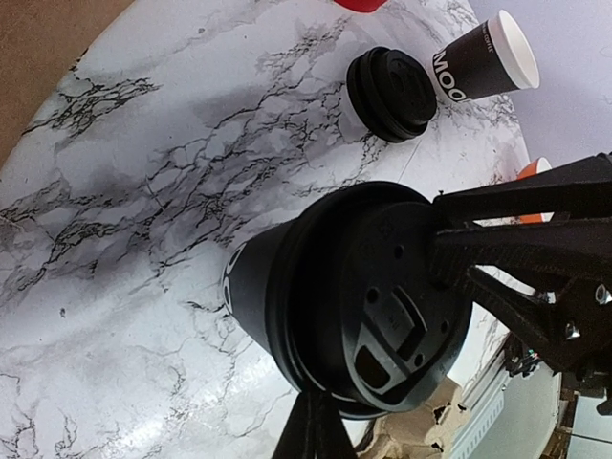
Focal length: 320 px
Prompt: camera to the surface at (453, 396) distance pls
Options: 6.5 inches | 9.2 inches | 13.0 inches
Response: 9.2 inches

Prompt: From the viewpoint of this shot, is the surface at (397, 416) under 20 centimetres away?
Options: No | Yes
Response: No

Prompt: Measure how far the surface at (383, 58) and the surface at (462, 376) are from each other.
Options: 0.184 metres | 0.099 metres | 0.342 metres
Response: 0.342 metres

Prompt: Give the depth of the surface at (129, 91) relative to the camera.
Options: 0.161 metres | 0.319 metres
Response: 0.161 metres

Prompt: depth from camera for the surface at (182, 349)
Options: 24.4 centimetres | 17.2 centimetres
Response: 17.2 centimetres

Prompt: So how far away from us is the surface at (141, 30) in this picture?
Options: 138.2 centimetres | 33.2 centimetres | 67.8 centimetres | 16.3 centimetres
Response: 16.3 centimetres

